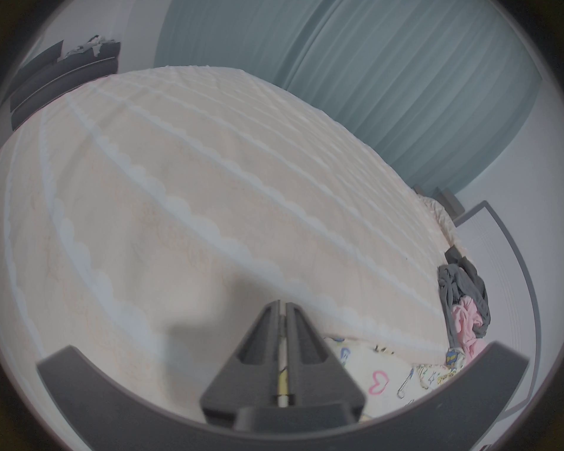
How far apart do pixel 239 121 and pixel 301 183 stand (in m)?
0.158

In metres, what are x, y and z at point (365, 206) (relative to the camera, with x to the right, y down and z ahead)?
(0.150, -0.034, 0.254)

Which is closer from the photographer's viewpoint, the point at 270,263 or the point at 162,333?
the point at 162,333

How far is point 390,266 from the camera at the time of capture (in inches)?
7.57

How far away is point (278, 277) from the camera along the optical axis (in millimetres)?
112

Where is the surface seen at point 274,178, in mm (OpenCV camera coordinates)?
(-9, -55, 175)

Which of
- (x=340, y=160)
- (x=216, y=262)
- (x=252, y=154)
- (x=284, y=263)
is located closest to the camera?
(x=216, y=262)

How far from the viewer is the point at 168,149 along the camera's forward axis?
5.03 inches

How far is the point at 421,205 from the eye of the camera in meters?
0.678

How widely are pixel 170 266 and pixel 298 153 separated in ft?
0.792

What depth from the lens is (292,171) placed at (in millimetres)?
201

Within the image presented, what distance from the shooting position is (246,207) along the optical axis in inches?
5.30

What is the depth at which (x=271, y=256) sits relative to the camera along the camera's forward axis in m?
0.120

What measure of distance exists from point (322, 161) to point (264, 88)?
50.8 centimetres

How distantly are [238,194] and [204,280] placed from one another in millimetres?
82

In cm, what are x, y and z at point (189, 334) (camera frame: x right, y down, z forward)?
(-5.2, 6.2, 6.7)

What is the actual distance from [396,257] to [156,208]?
315mm

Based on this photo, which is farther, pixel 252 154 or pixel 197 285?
pixel 252 154

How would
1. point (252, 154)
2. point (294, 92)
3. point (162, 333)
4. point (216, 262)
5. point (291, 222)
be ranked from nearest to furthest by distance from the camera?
point (162, 333) < point (216, 262) < point (291, 222) < point (252, 154) < point (294, 92)

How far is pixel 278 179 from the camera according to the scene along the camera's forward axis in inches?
6.98

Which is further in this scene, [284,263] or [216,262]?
[284,263]

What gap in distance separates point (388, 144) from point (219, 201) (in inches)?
52.52

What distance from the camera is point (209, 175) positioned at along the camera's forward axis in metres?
0.134
